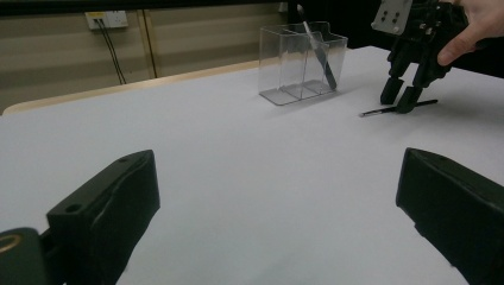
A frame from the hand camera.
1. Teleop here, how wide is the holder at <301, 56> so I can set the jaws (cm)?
13.0 cm.
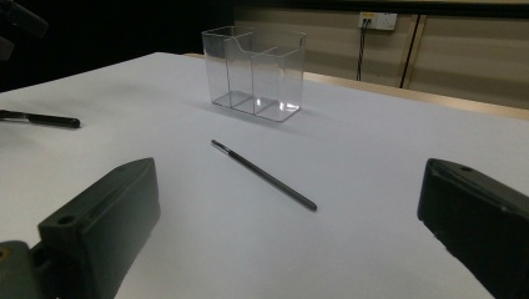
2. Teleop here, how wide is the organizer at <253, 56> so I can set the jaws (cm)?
13.1 cm.
